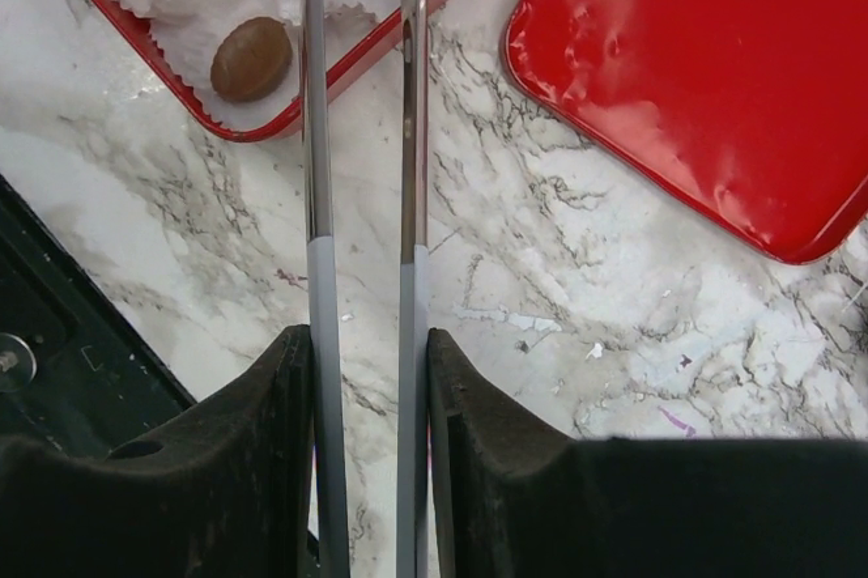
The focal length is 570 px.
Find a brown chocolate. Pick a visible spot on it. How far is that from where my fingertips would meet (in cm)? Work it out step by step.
Where the fingertips would meet: at (372, 339), depth ≈ 14.9 cm
Brown chocolate: at (252, 60), depth ≈ 22.3 cm
Forward = object depth − fingertip depth = 22.3 − 14.9 = 7.4 cm
Right of the fingertips ≈ -5.0 cm
Down from the fingertips ≈ -10.0 cm
Straight-line distance = √(forward² + right² + down²) = √(7.4² + (-5.0)² + (-10.0)²) = 13.4 cm
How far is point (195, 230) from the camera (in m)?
0.258
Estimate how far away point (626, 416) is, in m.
0.289
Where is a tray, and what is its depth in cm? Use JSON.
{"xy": [741, 64], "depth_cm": 24.5}
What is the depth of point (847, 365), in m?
0.286
